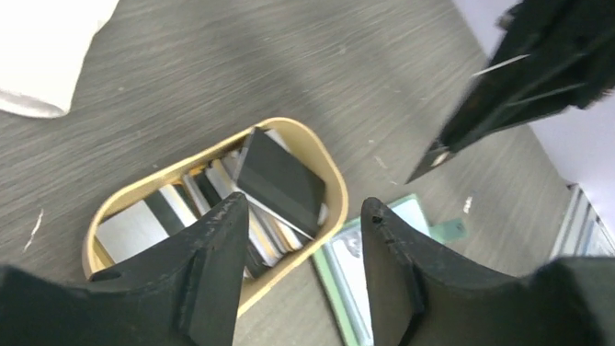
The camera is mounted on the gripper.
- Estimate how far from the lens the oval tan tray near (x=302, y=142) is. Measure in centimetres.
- 33.0 centimetres
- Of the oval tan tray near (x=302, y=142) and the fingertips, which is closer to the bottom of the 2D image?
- the fingertips
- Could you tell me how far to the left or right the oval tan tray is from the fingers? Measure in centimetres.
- left by 0.3 centimetres
